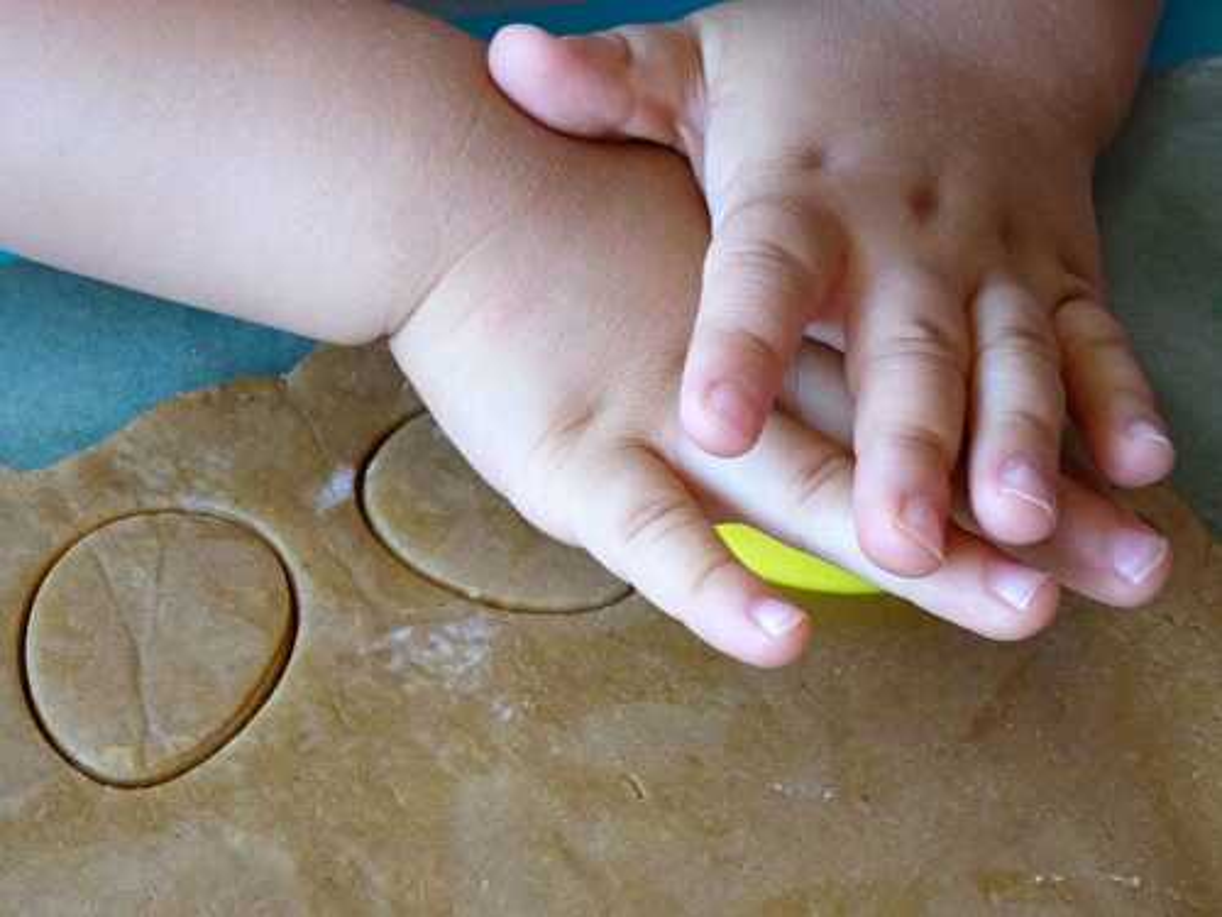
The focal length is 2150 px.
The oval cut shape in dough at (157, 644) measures 4.3 cm across.
